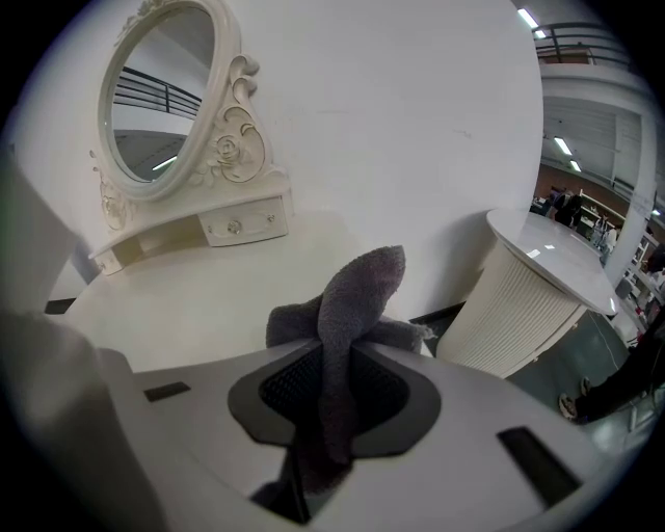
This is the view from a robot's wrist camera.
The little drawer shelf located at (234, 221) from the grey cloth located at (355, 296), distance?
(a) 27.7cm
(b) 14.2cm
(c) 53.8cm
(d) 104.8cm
a
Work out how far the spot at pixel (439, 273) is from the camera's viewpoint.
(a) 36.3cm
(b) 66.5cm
b
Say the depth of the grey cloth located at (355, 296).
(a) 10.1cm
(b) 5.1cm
a
